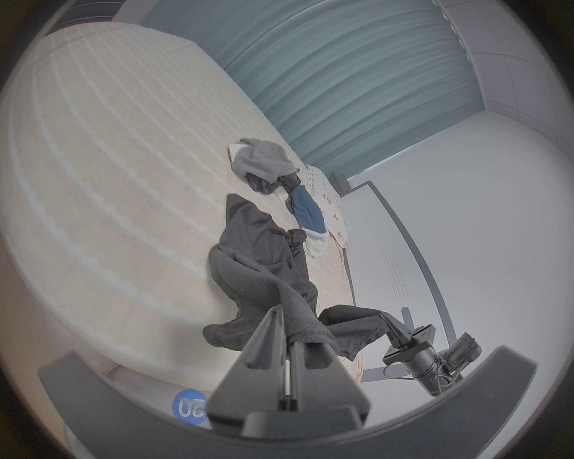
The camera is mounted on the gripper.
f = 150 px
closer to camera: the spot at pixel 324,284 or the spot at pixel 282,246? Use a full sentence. Looking at the spot at pixel 324,284 and the spot at pixel 282,246, what sits nearer the lens is the spot at pixel 282,246.
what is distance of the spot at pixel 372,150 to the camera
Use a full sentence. From the look of it, the spot at pixel 372,150 is 144.7 cm from the camera.
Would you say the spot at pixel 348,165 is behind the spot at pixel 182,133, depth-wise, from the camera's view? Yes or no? yes
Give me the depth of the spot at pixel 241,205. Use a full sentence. The range from the camera to the spot at pixel 241,205 is 36.9 cm.
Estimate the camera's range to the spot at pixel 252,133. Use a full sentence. The z-distance from the camera to the spot at pixel 252,133 is 67.8 cm.
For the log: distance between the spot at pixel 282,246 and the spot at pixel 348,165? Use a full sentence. Measured point to point, the spot at pixel 282,246 and the spot at pixel 348,165 are 158.0 cm apart.
